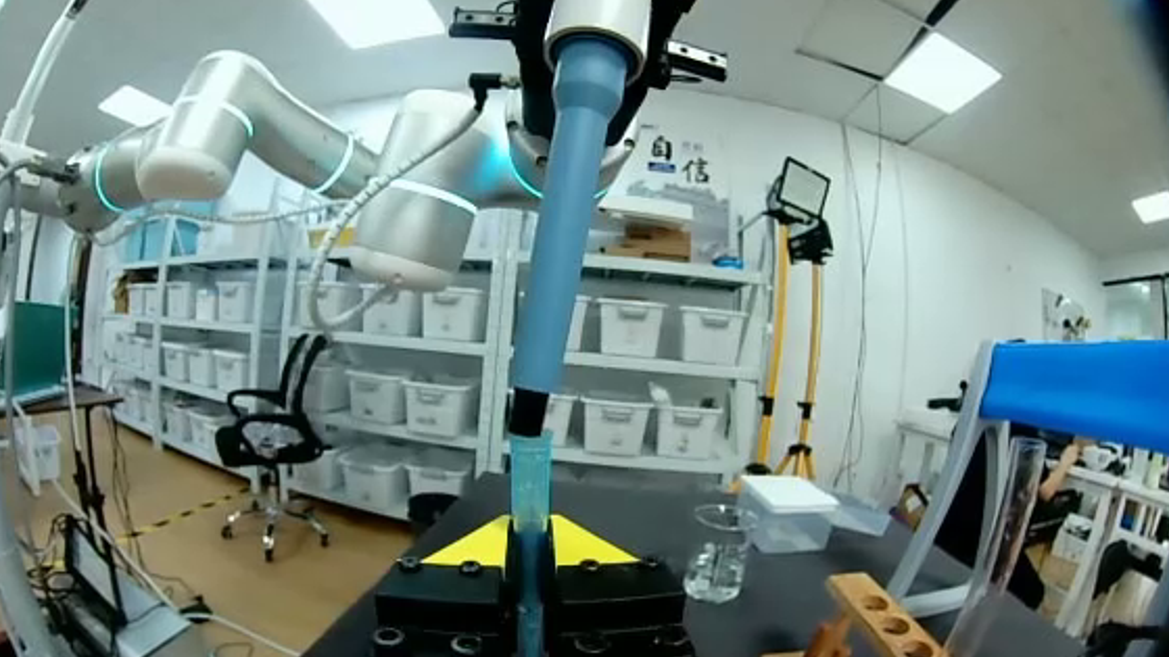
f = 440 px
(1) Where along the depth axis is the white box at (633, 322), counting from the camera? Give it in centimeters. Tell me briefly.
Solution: Close to 180 cm.
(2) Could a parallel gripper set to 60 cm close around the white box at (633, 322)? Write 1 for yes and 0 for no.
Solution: 1
